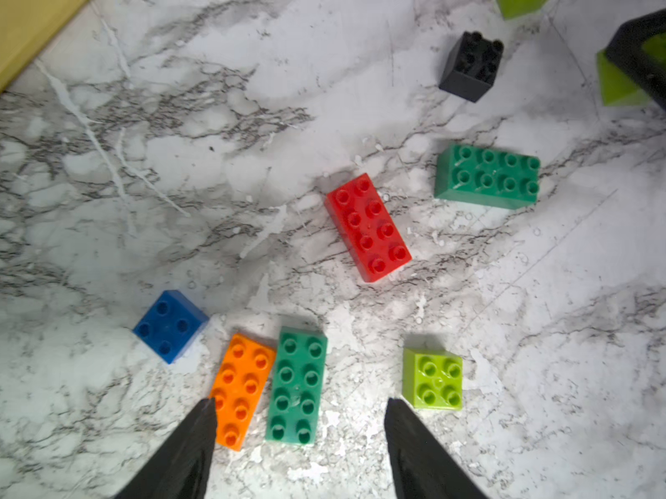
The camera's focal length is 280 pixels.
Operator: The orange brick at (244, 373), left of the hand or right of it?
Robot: left
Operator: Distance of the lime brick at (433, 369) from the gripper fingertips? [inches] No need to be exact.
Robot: 5 inches
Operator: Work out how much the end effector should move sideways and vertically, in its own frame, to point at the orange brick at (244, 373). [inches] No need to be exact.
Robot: left: 1 inch and down: 2 inches
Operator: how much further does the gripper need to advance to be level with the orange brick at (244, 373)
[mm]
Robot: 66 millimeters
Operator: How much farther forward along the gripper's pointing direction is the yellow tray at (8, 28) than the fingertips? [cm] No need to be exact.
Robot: 18 centimeters
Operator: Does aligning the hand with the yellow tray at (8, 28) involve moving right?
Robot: no
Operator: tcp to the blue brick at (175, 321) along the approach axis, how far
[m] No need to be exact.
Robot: 0.07 meters
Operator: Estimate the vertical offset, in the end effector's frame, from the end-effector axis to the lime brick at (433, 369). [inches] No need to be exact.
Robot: down: 2 inches
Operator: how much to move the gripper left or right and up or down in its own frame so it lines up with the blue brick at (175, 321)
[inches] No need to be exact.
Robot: left: 3 inches and down: 1 inch
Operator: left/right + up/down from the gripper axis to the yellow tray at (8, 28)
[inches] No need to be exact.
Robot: left: 8 inches and up: 5 inches
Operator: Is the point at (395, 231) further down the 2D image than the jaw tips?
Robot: no
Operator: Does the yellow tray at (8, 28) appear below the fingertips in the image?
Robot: no
